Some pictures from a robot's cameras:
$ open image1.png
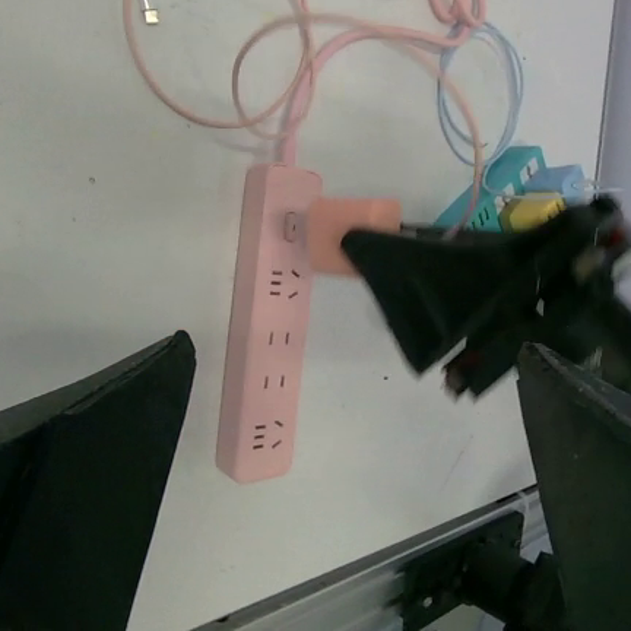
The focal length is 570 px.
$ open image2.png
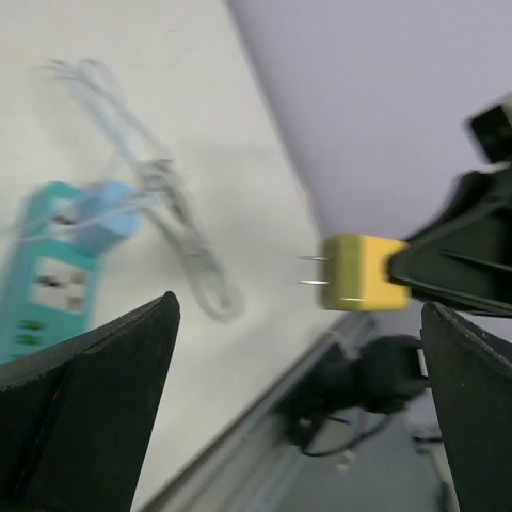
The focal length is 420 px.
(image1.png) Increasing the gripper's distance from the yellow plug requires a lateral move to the left.
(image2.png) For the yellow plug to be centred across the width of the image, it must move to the left.
